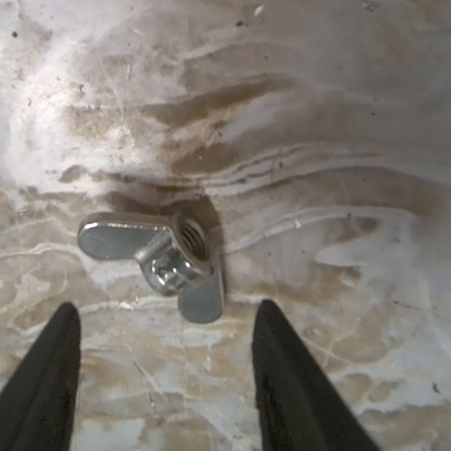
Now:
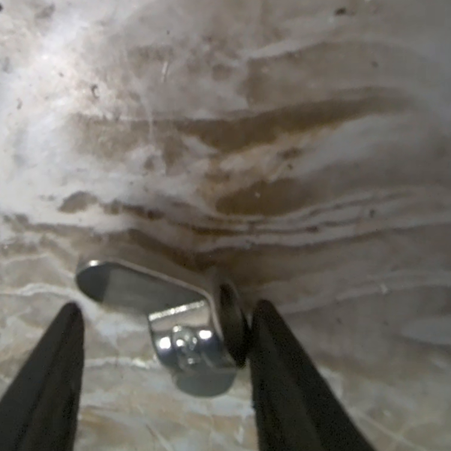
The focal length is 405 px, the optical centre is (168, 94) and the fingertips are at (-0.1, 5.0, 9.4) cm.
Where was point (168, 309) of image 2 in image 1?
[146, 248]
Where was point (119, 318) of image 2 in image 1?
[108, 267]
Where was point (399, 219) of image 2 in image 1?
[299, 168]
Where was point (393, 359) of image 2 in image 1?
[313, 283]
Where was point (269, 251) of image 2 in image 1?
[213, 201]
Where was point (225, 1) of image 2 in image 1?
[164, 21]
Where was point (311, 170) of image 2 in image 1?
[234, 136]
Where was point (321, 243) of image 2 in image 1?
[248, 191]
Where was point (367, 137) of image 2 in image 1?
[269, 108]
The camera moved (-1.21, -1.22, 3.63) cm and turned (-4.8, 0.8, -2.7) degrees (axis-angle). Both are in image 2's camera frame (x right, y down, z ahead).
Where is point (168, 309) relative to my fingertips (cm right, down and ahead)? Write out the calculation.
In image 1: (146, 248)
Lens distortion: small
Corrected for the turn = (146, 248) rotated by (4.8, -0.8, 2.7) degrees = (135, 209)
Disparity in y = 209 − 309 = -100 px
Pixels from centre = 209 − 94 = 115 px
Depth = (focal length × move down − pixels from centre × move ahead) / disparity = (405 × (-1.22) − 115 × 3.63) / (-100) = (-494.1 − 417.45) / (-100) = -911.55 / (-100) = 9.1 cm
Right of the camera ≈ 0.0 cm
Down from the camera ≈ 4.5 cm
From the fingertips = (right, down, depth) − fingertips = (0.0, 4.5, 9.1) − (-0.1, 5.0, 9.4) = (0.1, -0.5, -0.3) cm
Would closing now pinch that exact spot? yes
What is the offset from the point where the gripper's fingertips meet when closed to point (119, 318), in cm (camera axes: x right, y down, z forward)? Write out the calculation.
In image 1: (108, 267)
Lens distortion: small
Corrected for the turn = (108, 267) rotated by (4.8, -0.8, 2.7) degrees = (97, 226)
Disparity in y = 226 − 318 = -92 px
Pixels from centre = 226 − 94 = 132 px
Depth = (focal length × move down − pixels from centre × move ahead) / disparity = (405 × (-1.22) − 132 × 3.63) / (-92) = (-494.1 − 479.16) / (-92) = -973.26 / (-92) = 10.6 cm
Right of the camera ≈ -1.3 cm
Down from the camera ≈ 5.5 cm
From the fingertips = (right, down, depth) − fingertips = (-1.3, 5.5, 10.6) − (-0.1, 5.0, 9.4) = (-1.2, 0.5, 1.2) cm
Would closing now pinch that exact spot? maybe
